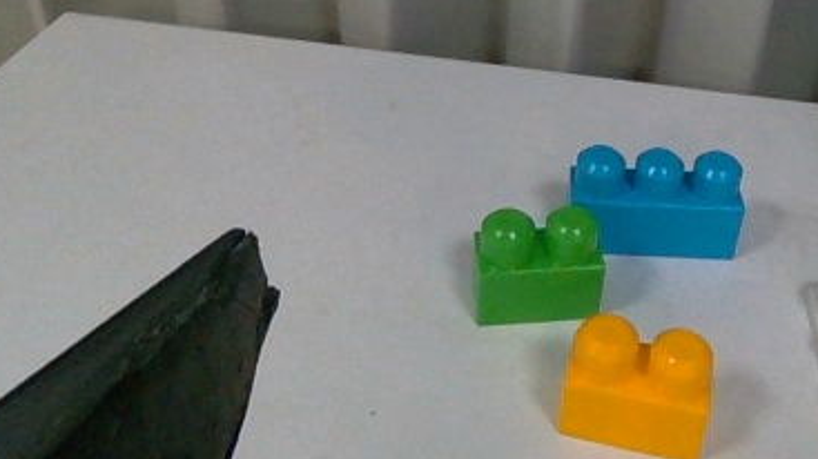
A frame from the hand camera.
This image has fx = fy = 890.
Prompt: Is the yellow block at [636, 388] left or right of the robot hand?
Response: right

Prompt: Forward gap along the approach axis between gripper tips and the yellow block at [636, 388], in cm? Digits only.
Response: 19.0

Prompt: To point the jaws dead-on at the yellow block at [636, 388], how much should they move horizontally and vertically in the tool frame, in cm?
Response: right: 3.2; down: 23.4

